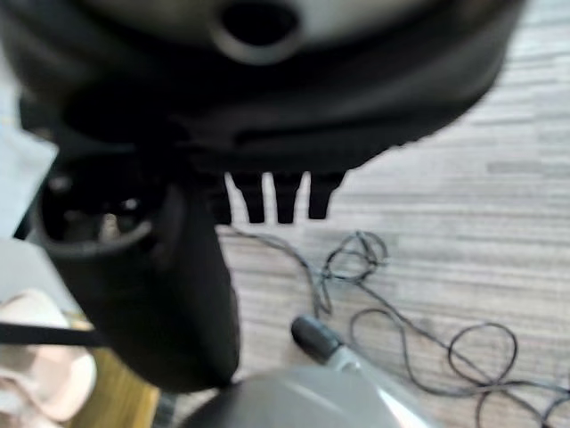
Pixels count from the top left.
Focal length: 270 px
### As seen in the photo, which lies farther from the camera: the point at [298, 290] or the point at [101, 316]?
The point at [298, 290].

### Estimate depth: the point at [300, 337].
0.535 meters.

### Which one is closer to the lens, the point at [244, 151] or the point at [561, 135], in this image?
The point at [244, 151].

